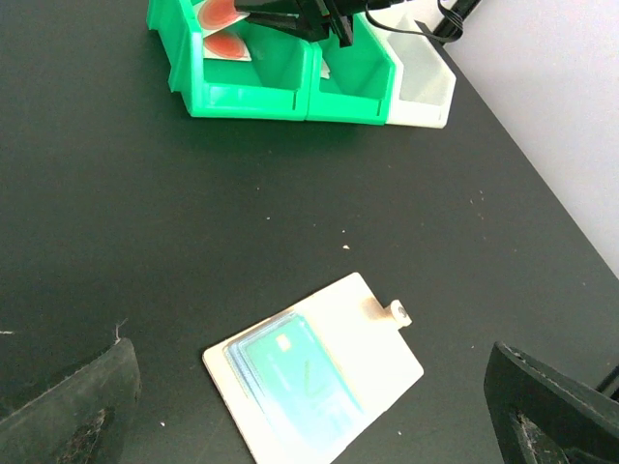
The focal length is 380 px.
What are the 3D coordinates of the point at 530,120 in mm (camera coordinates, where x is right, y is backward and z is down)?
(430, -734, -225)

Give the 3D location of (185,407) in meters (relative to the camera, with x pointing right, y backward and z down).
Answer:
(-0.076, -0.229, 0.105)

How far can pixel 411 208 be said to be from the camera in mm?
439

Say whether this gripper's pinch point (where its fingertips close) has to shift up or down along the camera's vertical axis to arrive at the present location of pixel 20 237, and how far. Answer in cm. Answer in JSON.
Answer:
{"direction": "up", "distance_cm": 3.2}

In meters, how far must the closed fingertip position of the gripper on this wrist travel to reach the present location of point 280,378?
0.174

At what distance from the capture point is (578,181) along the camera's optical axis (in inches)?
26.82

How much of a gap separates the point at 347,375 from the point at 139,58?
34.7 centimetres

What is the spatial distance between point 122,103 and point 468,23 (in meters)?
0.779

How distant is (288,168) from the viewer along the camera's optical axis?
37.9cm

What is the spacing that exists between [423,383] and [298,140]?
0.877 feet

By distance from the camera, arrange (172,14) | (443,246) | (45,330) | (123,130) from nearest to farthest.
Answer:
(45,330), (123,130), (172,14), (443,246)

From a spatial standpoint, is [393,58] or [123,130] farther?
[393,58]

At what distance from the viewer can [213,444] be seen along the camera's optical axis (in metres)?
0.226

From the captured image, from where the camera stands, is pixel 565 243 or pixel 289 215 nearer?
pixel 289 215

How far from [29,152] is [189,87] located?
13.2cm

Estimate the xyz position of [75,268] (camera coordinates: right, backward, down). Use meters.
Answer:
(-0.151, -0.241, 0.021)

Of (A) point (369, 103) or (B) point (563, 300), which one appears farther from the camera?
(B) point (563, 300)

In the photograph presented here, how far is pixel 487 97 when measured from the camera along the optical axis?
795 mm

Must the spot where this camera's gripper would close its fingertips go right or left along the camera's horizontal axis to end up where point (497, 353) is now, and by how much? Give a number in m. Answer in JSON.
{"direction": "right", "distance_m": 0.044}

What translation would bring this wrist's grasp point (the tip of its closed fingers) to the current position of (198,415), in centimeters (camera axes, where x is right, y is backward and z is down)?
(-6.9, -13.5, 7.7)

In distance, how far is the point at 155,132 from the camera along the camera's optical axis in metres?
0.326

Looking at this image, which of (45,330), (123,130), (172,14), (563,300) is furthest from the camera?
(563,300)

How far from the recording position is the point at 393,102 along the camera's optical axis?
18.09 inches

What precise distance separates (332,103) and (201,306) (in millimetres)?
254

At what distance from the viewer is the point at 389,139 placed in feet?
1.617

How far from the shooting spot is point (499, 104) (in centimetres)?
77.8

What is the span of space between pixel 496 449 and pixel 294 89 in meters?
0.379
